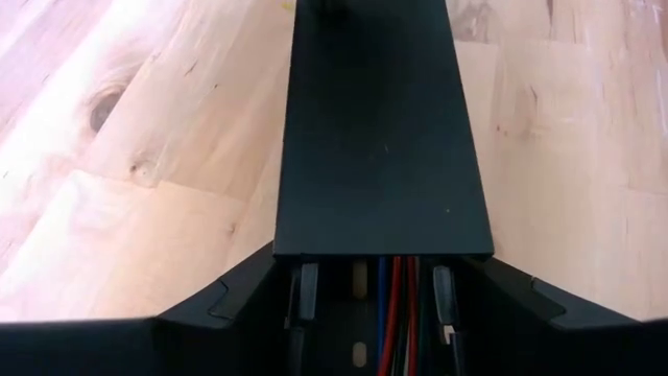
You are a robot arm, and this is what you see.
pixel (286, 140) vs pixel (120, 310) closest - pixel (286, 140)
real distance pixel (53, 103) to pixel (637, 100) - 271 mm
Distance (pixel (120, 310), pixel (409, 117)) - 121 mm
camera depth of pixel (53, 103) - 165 mm
